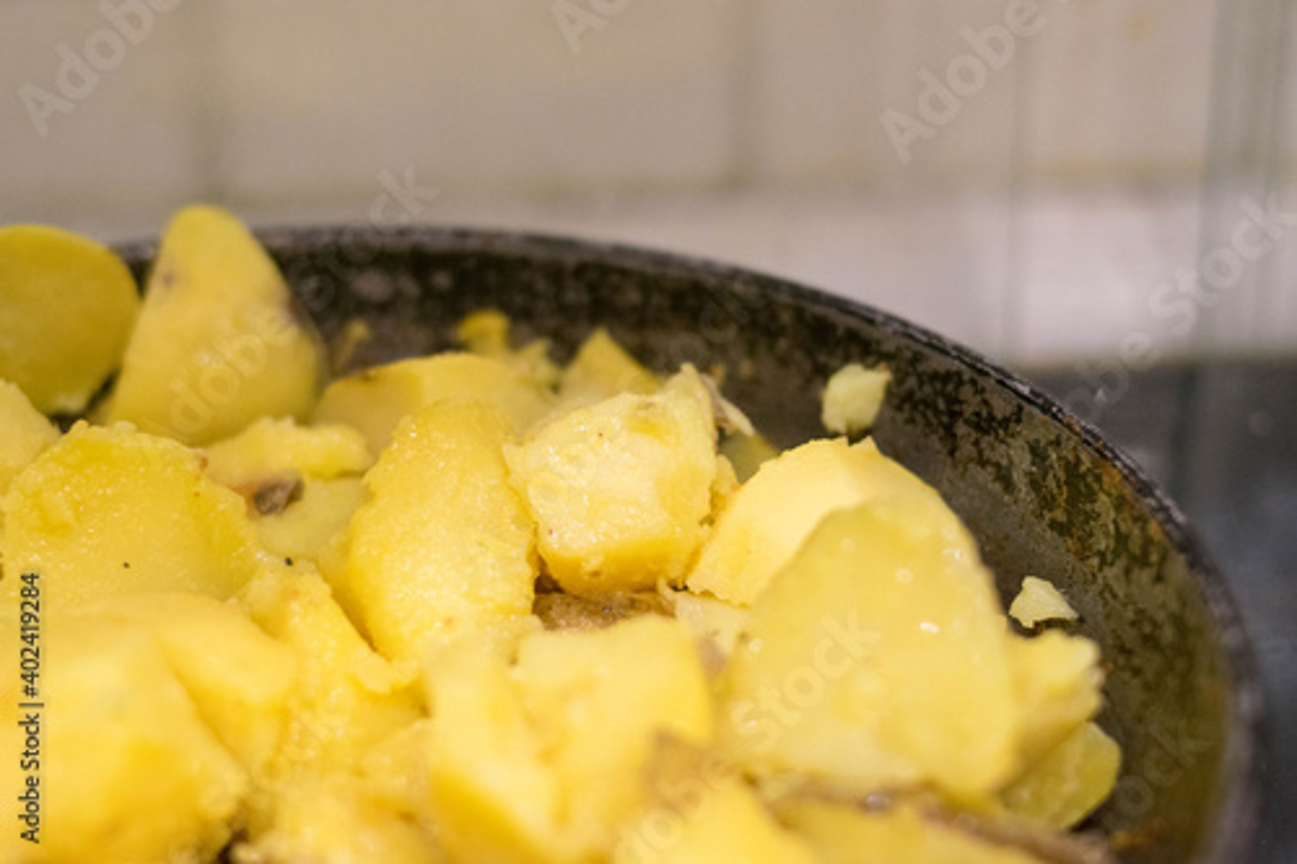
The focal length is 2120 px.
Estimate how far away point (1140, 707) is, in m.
0.32
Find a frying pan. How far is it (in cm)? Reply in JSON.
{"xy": [924, 429], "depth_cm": 37.7}
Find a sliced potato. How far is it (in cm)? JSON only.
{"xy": [800, 512], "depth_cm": 34.1}
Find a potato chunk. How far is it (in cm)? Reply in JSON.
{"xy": [878, 662], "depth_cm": 30.0}
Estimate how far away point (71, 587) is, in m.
0.35
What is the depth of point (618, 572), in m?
0.35
